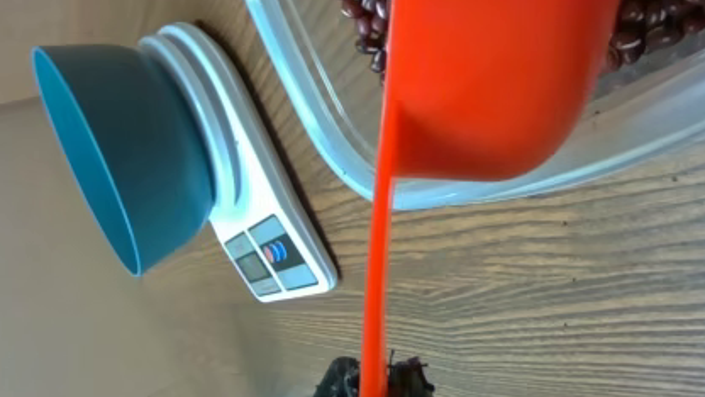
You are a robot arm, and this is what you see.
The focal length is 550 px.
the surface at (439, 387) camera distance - 0.324 m
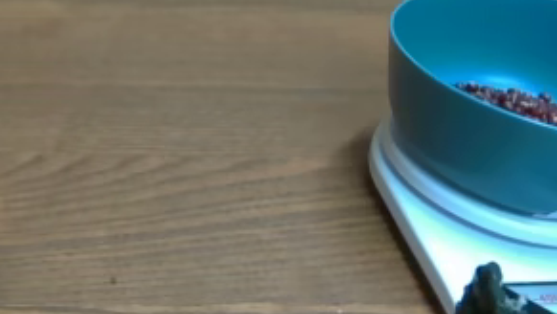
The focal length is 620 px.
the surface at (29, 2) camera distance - 0.559 m
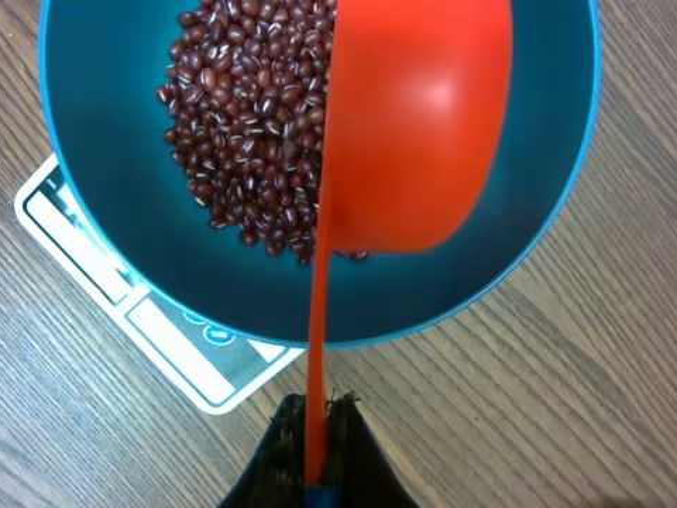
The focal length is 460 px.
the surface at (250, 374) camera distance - 0.230 m
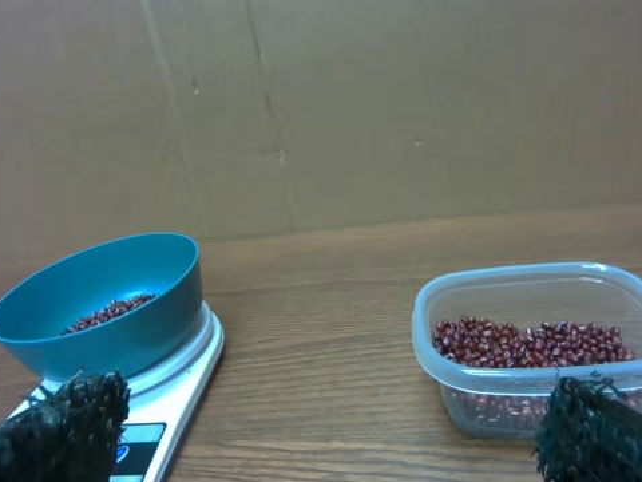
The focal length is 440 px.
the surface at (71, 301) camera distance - 0.431 m
